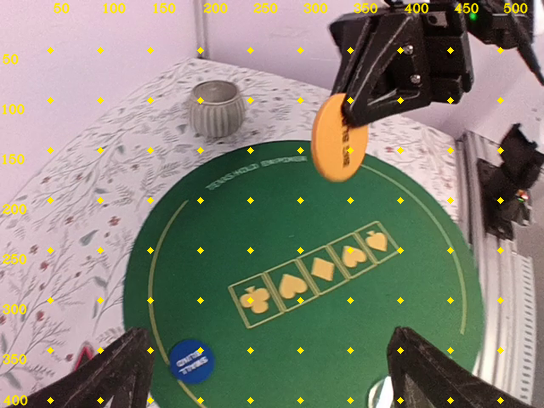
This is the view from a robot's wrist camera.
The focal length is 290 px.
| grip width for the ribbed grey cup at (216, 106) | 3.6 in |
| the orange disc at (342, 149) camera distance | 5.8 in |
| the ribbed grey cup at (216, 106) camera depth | 16.7 in |
